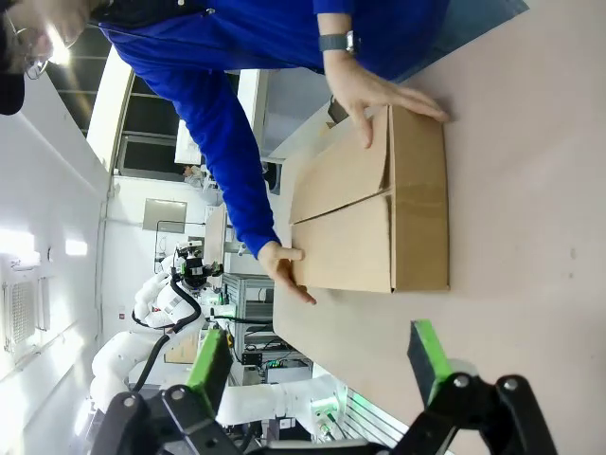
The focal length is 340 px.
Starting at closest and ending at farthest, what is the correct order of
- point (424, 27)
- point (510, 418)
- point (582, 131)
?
point (510, 418) → point (582, 131) → point (424, 27)

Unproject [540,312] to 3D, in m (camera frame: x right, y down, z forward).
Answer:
(0.260, 0.082, 0.308)

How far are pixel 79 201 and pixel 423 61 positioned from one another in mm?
4377

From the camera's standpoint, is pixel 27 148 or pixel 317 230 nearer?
pixel 317 230

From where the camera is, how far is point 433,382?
103mm

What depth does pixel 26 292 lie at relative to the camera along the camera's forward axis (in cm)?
227.0

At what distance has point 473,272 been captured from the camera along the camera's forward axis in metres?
0.407

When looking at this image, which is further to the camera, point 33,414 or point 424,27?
point 33,414

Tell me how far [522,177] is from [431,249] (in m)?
0.154

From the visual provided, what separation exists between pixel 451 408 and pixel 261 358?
2399 millimetres

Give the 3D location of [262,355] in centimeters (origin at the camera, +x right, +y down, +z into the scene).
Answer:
(-28.7, 83.3, 230.8)

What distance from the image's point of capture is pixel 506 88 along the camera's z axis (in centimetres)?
35.8

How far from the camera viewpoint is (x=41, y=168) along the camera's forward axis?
2527 mm

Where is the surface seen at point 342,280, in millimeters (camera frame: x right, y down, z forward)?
(60, 66, 524)

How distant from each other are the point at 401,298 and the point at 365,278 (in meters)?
0.121

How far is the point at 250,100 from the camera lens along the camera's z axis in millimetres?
1755

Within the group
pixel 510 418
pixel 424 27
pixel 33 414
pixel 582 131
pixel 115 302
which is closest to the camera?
pixel 510 418

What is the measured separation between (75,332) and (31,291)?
1392 mm

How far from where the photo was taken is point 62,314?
3.140 meters

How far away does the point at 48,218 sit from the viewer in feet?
9.192

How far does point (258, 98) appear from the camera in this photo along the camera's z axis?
1662 millimetres

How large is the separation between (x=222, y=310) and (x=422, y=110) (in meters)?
2.211

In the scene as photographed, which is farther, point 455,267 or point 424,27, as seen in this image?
point 424,27
